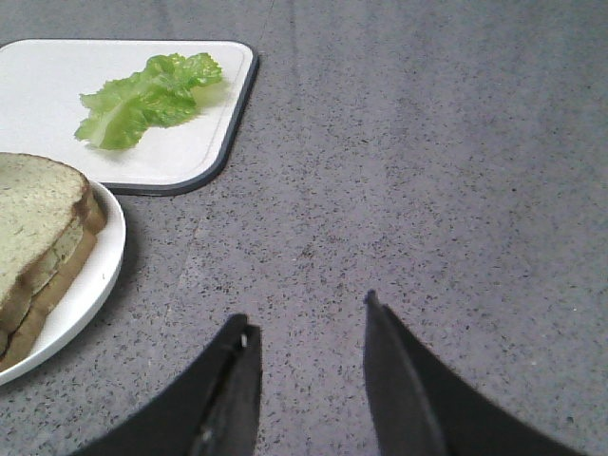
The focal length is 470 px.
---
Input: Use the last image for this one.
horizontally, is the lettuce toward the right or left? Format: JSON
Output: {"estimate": "left"}
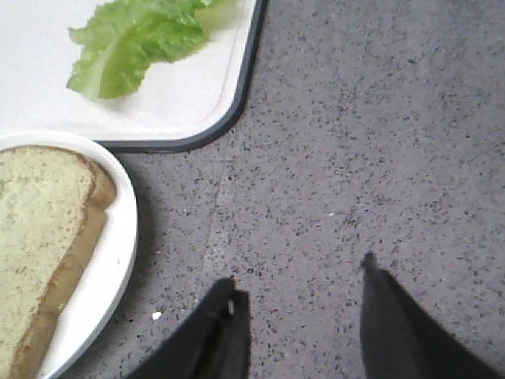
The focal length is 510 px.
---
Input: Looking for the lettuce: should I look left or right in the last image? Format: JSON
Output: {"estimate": "left"}
